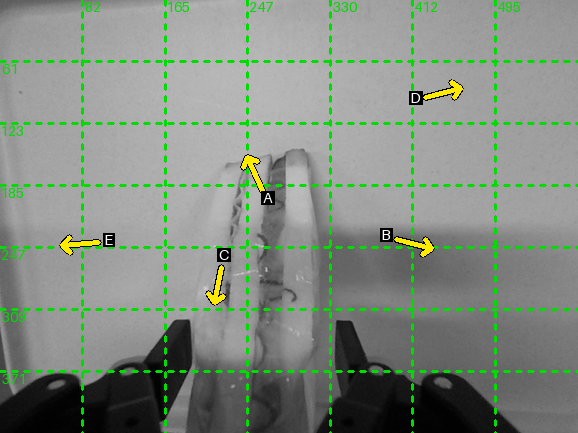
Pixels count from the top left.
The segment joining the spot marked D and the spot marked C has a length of 163 mm.
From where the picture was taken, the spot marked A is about 202 mm away.
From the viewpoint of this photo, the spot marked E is 223 mm away.
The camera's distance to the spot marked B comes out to 196 mm.
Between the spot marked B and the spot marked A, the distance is 116 mm.
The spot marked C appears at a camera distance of 144 mm.
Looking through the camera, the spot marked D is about 183 mm away.
